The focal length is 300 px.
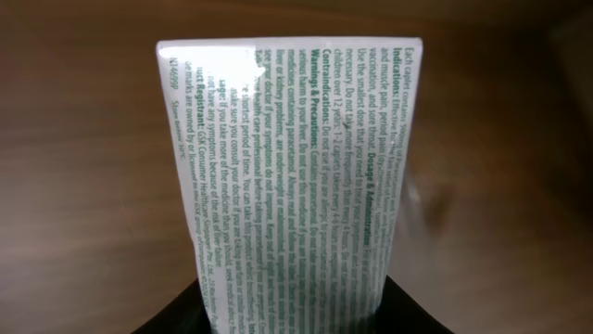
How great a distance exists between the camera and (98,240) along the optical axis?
1.154 ft

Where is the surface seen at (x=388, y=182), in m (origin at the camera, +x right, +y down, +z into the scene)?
(0.020, 0.003, 0.066)

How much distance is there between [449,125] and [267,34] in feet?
1.264

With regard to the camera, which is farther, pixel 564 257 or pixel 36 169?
pixel 564 257

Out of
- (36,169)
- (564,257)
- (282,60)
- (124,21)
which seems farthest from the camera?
(564,257)

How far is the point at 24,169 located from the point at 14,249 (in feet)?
0.303

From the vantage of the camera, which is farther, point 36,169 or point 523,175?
point 523,175

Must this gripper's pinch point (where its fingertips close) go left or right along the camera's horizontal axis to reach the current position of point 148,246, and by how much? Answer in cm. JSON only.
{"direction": "left", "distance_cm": 18.0}

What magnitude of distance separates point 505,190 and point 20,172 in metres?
0.760

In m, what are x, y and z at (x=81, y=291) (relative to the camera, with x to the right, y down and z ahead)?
(-0.241, 0.138, 0.331)

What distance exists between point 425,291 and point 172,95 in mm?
496

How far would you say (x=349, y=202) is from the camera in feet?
0.221

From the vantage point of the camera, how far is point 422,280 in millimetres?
460

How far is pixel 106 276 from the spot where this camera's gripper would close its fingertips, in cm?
34.2

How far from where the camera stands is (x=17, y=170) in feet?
1.150

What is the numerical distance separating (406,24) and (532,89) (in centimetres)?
34.9

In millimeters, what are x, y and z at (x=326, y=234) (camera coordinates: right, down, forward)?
(7, 15, 69)

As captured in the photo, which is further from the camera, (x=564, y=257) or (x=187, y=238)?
(x=564, y=257)

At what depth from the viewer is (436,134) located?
1.858ft

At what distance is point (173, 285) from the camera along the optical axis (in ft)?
1.182

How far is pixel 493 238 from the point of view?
20.75 inches

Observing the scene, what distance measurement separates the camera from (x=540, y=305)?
1.678 feet

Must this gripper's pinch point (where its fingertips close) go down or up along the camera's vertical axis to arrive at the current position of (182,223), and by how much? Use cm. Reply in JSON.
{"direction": "down", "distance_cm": 3.7}

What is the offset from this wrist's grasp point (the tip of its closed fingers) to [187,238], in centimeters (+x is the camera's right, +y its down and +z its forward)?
(-13.8, 5.6, 28.6)

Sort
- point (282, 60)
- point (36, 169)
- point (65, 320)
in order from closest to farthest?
point (282, 60)
point (65, 320)
point (36, 169)

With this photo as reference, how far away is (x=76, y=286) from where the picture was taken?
331mm
